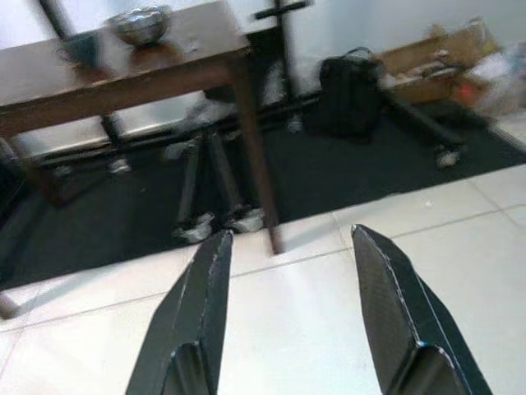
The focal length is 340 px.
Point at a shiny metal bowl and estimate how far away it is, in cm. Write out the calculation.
Location: (141, 26)
Edges: (113, 33), (170, 20)
Apparent size = sqrt((170 - 113)^2 + (33 - 20)^2) = 58 px
Actual size: about 14.2 cm
Distance from the camera = focal length * actual size / apparent size = 340 * 14.2 / 58 = 83.2 cm
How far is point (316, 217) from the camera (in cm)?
117.3
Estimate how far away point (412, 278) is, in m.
0.08
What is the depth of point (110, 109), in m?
0.72
